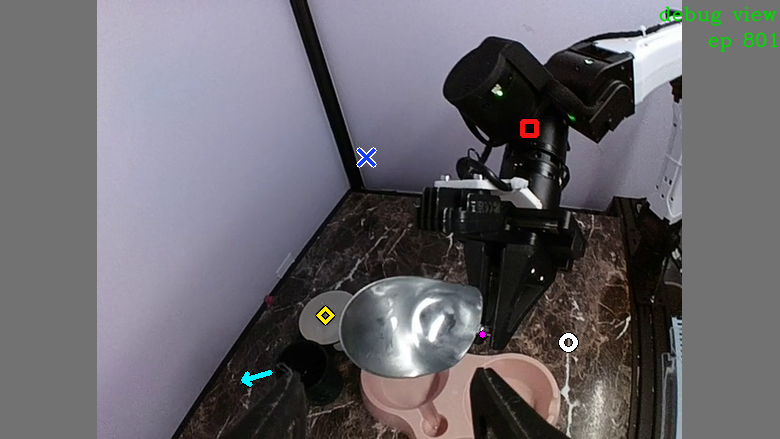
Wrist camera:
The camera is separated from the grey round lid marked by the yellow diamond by 54.0 cm.
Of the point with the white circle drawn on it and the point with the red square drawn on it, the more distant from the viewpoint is the point with the white circle drawn on it.
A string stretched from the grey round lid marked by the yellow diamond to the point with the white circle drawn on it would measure 42.0 cm.
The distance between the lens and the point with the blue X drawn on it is 89.7 cm.
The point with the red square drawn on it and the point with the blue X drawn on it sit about 71.1 cm from each other.
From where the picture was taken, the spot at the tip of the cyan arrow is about 50.0 cm away.
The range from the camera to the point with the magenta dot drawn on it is 20.9 cm.
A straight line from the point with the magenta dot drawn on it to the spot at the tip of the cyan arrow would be 49.3 cm long.
